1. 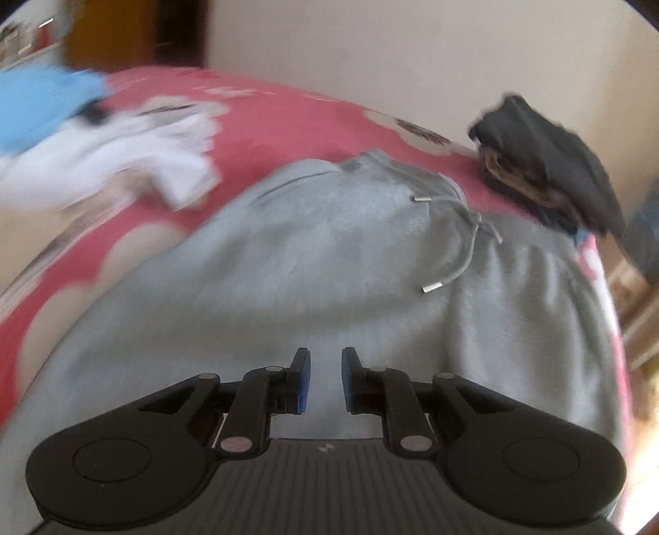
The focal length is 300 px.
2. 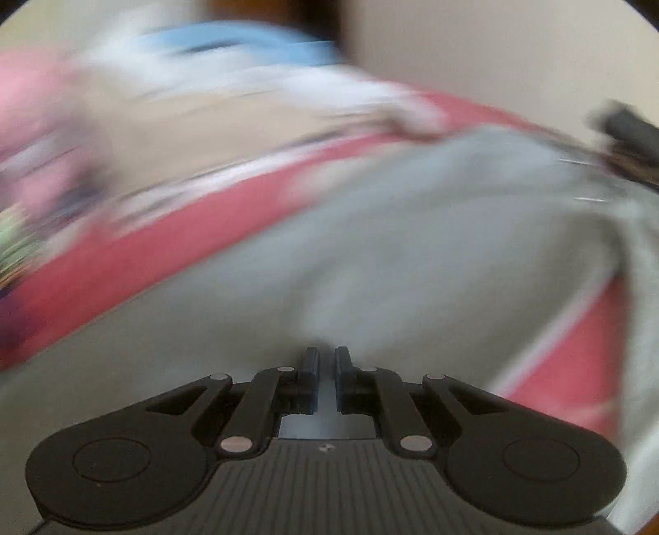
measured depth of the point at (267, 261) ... 17.2cm
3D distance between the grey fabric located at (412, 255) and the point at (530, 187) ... 17.3cm
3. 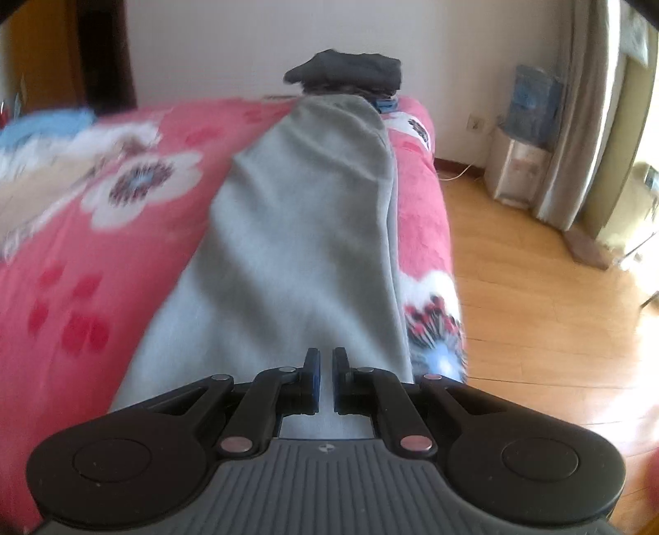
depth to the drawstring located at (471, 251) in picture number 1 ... 28.3cm
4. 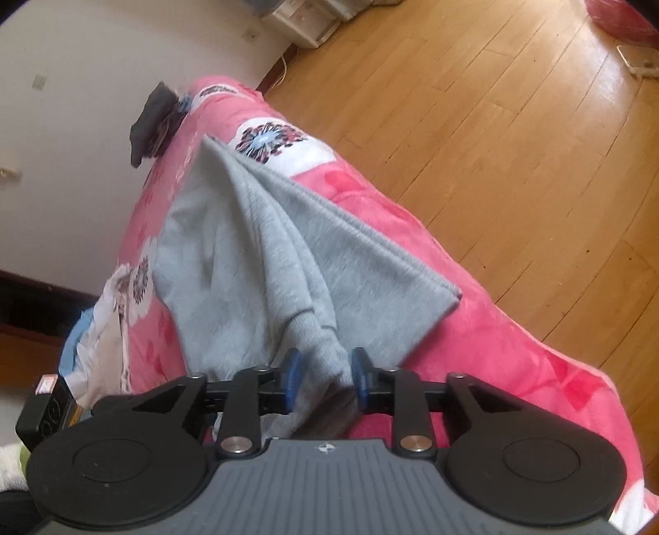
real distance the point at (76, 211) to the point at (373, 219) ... 220.6cm
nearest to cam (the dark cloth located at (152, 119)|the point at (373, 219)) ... the point at (373, 219)
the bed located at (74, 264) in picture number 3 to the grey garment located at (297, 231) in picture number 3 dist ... 32.4cm
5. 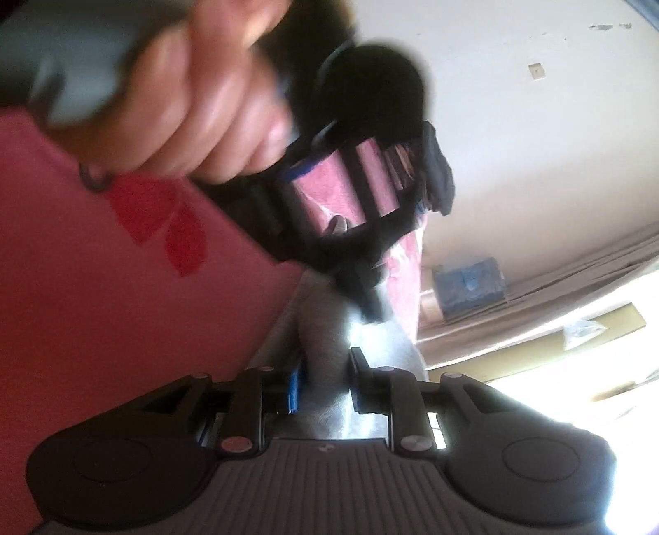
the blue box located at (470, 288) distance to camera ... 158.9cm
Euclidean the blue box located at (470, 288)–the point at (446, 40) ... 141.2cm
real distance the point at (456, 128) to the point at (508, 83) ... 43.7cm
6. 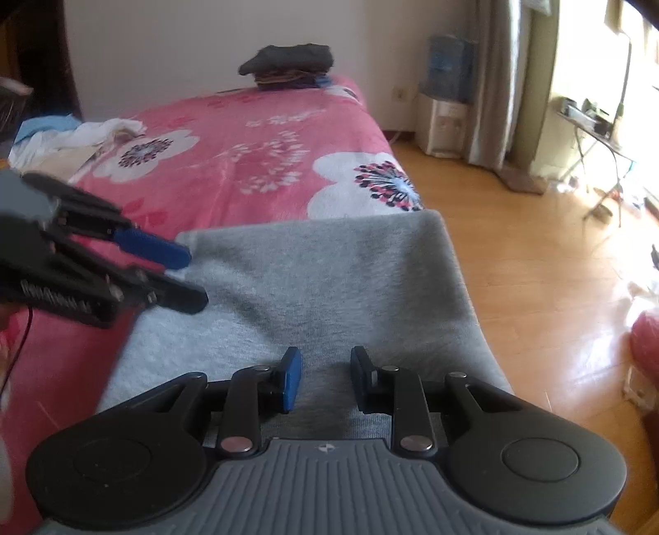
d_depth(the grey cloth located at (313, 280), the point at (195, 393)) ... 9.4cm
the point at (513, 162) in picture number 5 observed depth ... 139.6cm
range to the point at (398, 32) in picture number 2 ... 141.4cm
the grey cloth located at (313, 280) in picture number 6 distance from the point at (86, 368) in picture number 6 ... 20.5cm
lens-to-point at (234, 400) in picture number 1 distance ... 7.5cm
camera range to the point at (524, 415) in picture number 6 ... 6.0cm
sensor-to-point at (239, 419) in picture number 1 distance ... 6.6cm
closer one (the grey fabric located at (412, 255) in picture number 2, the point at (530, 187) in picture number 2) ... the grey fabric located at (412, 255) in picture number 2
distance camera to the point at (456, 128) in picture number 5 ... 141.7cm
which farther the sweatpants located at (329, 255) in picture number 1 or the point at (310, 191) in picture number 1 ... the point at (310, 191) in picture number 1
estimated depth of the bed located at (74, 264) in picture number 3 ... 32.4cm
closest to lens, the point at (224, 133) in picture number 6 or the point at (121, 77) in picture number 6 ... the point at (224, 133) in picture number 6
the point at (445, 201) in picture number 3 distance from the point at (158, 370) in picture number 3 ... 142.2cm
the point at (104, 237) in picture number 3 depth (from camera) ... 36.3cm
